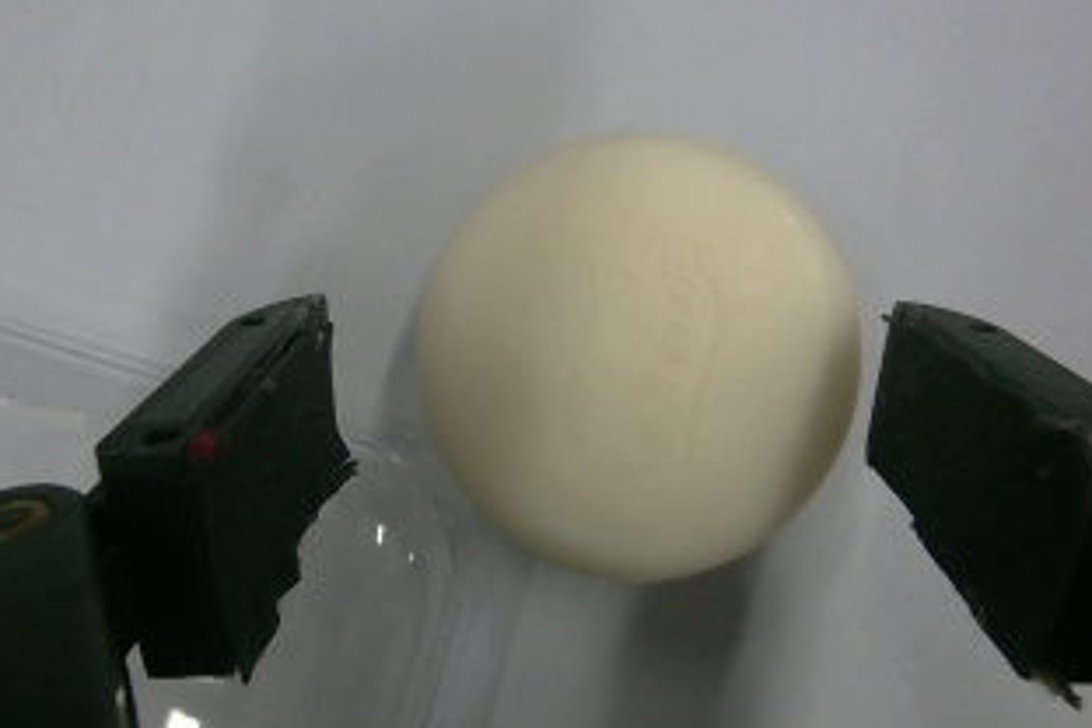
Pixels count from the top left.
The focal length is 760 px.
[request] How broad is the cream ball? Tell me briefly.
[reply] roughly 62 millimetres
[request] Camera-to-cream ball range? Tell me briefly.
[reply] Approximately 106 millimetres.
